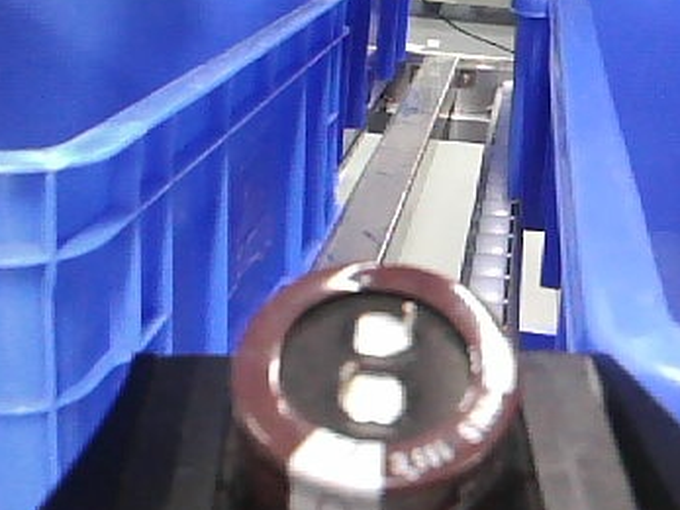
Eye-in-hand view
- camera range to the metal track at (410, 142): 32.7 in.
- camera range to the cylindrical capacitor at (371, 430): 3.7 in.
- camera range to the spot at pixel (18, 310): 11.3 in.
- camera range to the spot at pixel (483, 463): 3.6 in.
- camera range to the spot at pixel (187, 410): 3.9 in.
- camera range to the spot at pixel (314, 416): 3.7 in.
